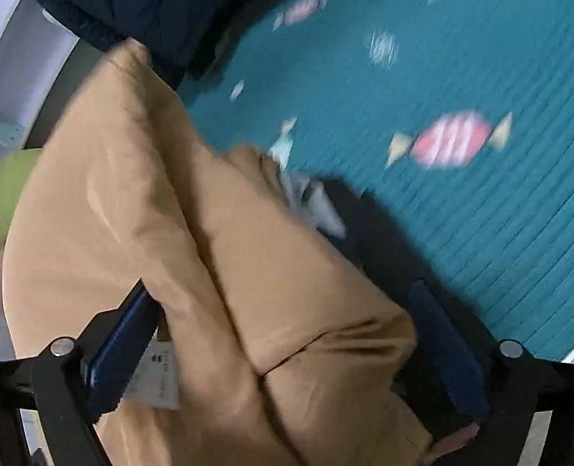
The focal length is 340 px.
Can you see the teal bedspread? Answer: yes
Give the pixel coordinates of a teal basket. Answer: I can't spot any teal basket.
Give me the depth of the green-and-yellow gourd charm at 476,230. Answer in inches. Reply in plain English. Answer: There isn't a green-and-yellow gourd charm in this view.
How much distance separates the camera from the spot at 151,10? Answer in inches. Reply in plain English. Answer: Approximately 22.7 in.
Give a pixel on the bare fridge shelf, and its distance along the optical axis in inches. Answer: I can't spot any bare fridge shelf.
